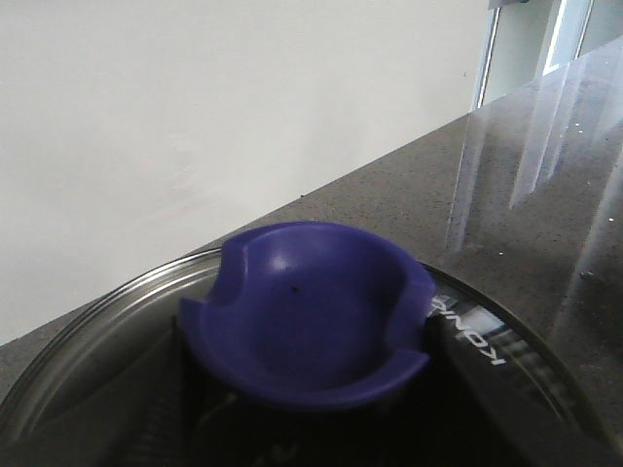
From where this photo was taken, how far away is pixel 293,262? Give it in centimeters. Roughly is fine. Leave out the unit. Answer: 14
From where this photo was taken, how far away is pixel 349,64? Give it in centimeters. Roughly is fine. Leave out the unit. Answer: 50
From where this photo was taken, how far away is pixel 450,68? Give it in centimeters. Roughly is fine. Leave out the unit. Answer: 64
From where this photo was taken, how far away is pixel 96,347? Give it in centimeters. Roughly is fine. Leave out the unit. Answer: 18
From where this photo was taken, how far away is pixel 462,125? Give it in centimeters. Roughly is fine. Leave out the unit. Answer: 69
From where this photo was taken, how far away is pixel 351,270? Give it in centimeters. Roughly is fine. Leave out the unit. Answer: 13
